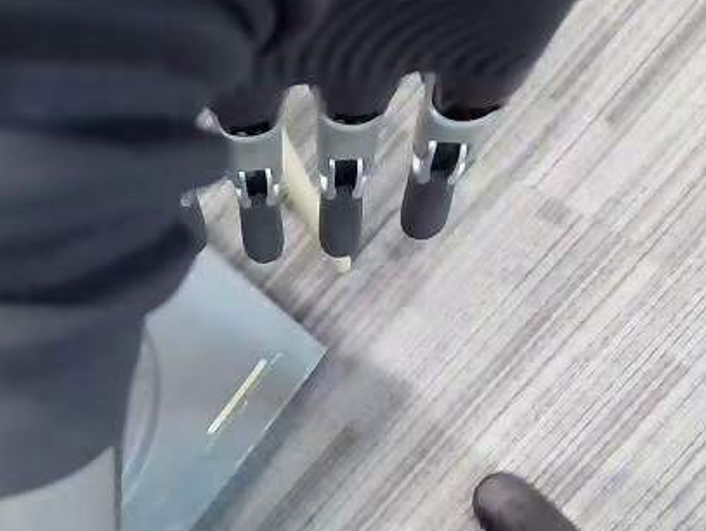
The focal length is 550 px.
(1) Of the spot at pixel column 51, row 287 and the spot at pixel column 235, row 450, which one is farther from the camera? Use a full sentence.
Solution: Between the spot at pixel column 235, row 450 and the spot at pixel column 51, row 287, the one lying at greater depth is the spot at pixel column 235, row 450.
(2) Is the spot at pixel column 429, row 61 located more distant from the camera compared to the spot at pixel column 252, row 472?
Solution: nope
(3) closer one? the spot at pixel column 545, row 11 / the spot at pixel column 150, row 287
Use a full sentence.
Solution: Of the spot at pixel column 545, row 11 and the spot at pixel column 150, row 287, the shallower in depth is the spot at pixel column 150, row 287.
